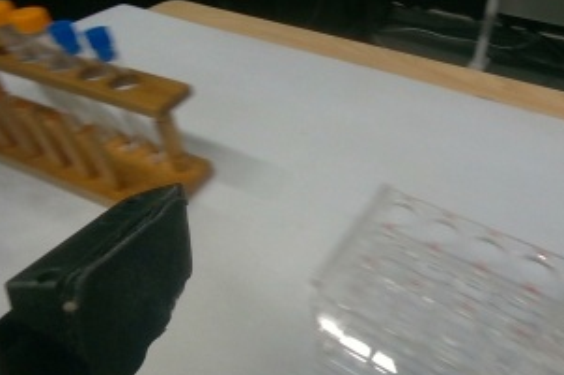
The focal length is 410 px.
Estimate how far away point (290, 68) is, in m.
0.477
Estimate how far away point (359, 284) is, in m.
0.188
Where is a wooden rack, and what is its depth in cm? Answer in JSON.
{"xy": [105, 163], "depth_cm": 28.6}
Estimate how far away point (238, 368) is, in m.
0.226
